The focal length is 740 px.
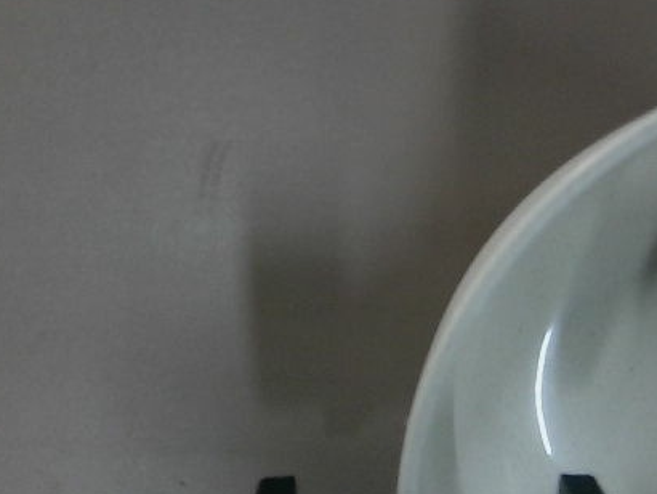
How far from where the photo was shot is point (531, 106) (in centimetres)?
17.7

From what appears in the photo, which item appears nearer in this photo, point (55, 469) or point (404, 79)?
point (404, 79)

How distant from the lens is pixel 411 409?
0.193 m

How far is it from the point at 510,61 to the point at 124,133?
0.094 meters

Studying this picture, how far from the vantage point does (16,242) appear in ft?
0.613

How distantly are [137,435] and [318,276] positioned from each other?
2.51 inches

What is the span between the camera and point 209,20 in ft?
0.574

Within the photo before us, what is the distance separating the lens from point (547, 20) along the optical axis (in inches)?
6.79

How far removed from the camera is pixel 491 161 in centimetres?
18.0

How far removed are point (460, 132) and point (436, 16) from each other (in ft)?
0.090

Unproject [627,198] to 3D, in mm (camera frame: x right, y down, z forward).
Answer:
(71, -12, 174)

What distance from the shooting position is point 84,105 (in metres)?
0.180

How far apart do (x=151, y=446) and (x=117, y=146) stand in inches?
3.07

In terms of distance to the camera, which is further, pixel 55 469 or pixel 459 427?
pixel 55 469

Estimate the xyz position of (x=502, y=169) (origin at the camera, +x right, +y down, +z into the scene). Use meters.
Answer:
(0.043, -0.019, 0.180)

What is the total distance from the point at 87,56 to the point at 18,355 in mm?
77

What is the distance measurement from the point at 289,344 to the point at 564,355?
0.228ft

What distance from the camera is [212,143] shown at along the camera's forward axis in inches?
7.12

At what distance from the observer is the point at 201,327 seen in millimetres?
190

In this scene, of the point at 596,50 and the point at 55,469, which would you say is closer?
the point at 596,50

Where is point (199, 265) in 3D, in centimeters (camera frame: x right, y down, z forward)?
(-3.2, 0.5, 18.7)
